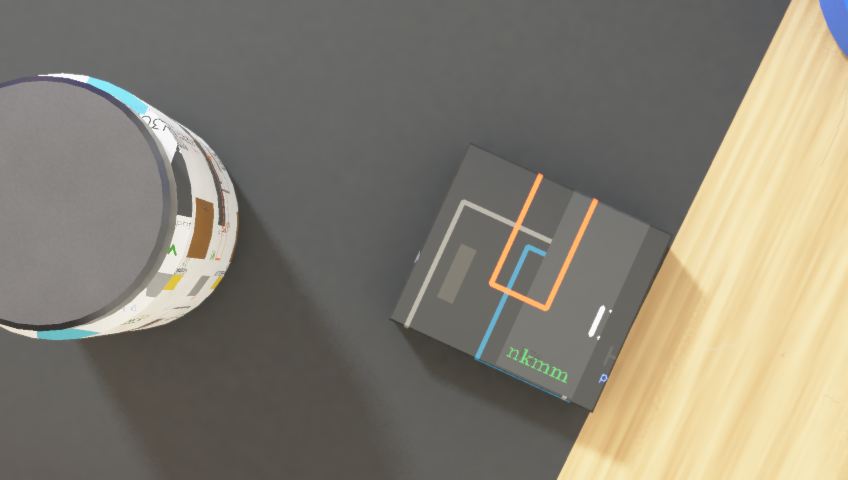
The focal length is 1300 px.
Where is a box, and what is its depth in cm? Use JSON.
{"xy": [531, 277], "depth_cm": 50.1}
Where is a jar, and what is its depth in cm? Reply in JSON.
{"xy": [104, 211], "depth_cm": 40.7}
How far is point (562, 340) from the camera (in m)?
0.50
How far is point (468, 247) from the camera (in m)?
0.50
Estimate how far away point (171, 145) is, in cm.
42.6
